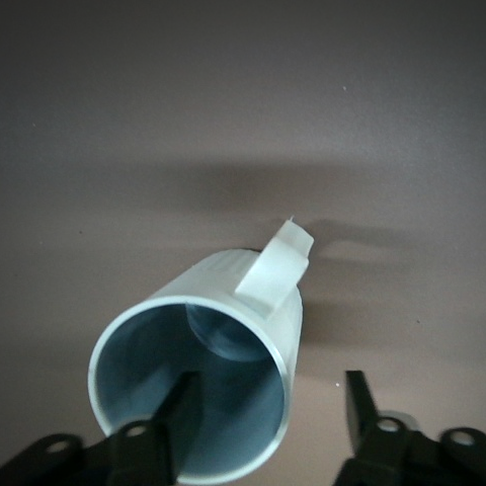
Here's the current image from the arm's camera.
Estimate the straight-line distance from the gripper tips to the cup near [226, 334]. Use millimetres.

Roughly 89mm

